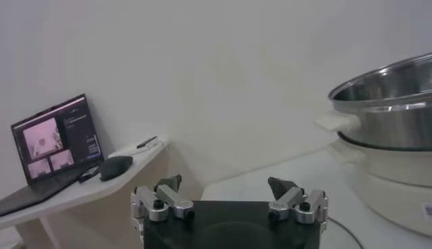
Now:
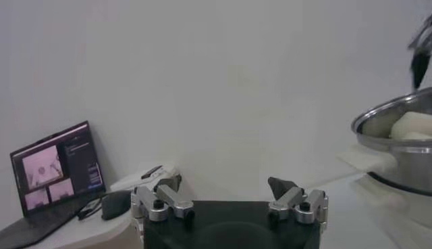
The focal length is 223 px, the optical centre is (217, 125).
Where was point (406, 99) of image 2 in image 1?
[380, 72]
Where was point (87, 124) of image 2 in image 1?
[84, 97]
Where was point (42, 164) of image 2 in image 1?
[42, 135]
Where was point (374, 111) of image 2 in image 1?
[351, 83]
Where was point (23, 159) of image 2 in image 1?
[24, 131]
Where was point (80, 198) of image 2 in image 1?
[80, 167]
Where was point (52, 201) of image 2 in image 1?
[54, 171]
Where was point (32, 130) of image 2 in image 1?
[31, 103]
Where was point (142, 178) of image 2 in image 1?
[137, 147]
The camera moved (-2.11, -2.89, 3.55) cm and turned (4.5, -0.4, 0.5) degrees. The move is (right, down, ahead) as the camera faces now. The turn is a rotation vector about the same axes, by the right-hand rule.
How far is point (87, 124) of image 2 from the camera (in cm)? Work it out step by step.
Same point in image 1: (84, 97)
Lens distortion: small
Corrected for the turn = (84, 97) rotated by (-4.5, 0.4, -0.5) degrees = (87, 116)
Shift in y = 116 − 124 = -8 px, too small to triangulate
Depth by eye ≈ 75.0 cm
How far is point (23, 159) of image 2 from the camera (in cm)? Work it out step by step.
Same point in image 1: (24, 131)
Lens distortion: small
Corrected for the turn = (24, 131) rotated by (-4.5, 0.4, -0.5) degrees = (26, 150)
Shift in y = 150 − 159 = -9 px, too small to triangulate
Depth by eye ≈ 80.2 cm
